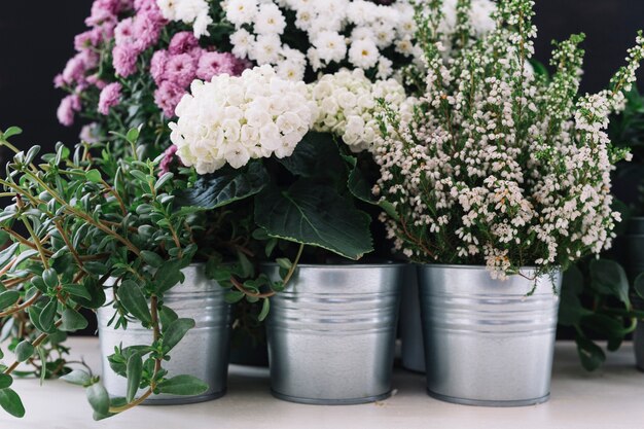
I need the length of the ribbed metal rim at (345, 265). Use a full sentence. Along its longest axis, the ribbed metal rim at (345, 265) measures 14.4 centimetres.
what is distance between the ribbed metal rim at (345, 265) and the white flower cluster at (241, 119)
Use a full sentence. The straight-line distance between the ribbed metal rim at (345, 265) and the white flower cluster at (241, 119) is 16.9 centimetres.
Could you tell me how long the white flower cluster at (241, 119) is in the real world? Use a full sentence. The length of the white flower cluster at (241, 119) is about 13.7 centimetres.
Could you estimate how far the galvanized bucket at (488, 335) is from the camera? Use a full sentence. The z-distance from the camera to the galvanized bucket at (488, 335) is 107.2 centimetres.
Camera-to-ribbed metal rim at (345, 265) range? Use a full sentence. The estimated depth of the ribbed metal rim at (345, 265) from the camera is 107.4 centimetres.
